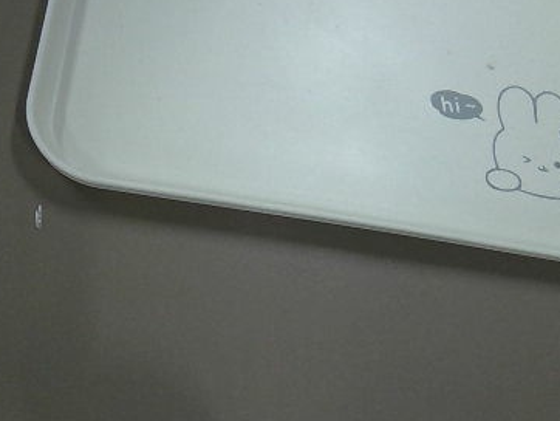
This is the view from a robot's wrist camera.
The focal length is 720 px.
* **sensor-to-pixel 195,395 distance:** 28.4 centimetres
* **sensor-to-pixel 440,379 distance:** 31.4 centimetres
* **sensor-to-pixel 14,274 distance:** 28.4 centimetres
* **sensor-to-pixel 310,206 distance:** 32.8 centimetres
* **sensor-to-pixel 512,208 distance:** 35.6 centimetres
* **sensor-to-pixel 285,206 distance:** 31.8 centimetres
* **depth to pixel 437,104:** 36.9 centimetres
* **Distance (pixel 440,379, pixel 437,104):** 13.9 centimetres
